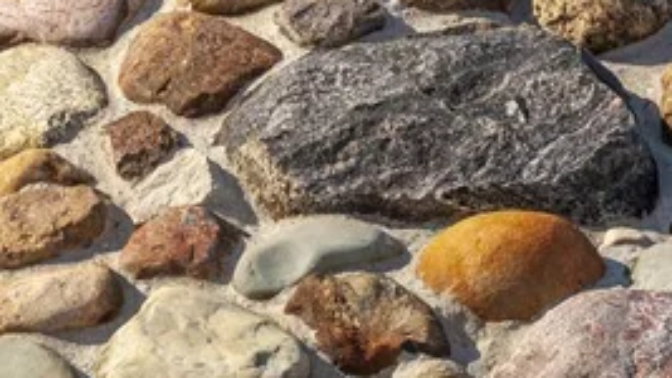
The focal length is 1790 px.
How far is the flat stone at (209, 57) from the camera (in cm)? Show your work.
Endpoints: (119, 61), (279, 61)
Physical size ≈ 27.7 cm
Size in pixels = 279 − 119 = 160 px
Distance from the camera = focal length × physical size ÷ size in pixels = 1790 × 27.7 ÷ 160 = 309.9 cm
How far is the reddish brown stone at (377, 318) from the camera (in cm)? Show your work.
Endpoints: (284, 311), (434, 311)
Physical size ≈ 22.1 cm
Size in pixels = 434 − 284 = 150 px
Distance from the camera = focal length × physical size ÷ size in pixels = 1790 × 22.1 ÷ 150 = 263.7 cm
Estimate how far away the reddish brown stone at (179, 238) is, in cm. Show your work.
Endpoints: (125, 242), (238, 242)
Physical size ≈ 17.7 cm
Size in pixels = 238 − 125 = 113 px
Distance from the camera = focal length × physical size ÷ size in pixels = 1790 × 17.7 ÷ 113 = 280.4 cm
